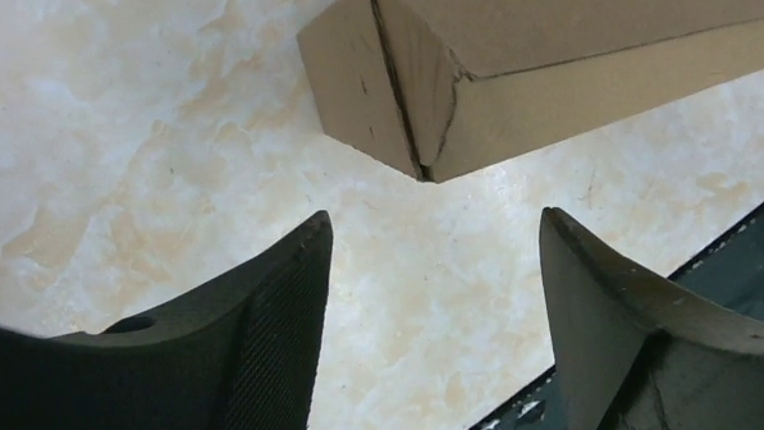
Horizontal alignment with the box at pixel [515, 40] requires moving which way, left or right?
Right
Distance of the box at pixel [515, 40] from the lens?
15 cm
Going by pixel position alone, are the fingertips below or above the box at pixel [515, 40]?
Below
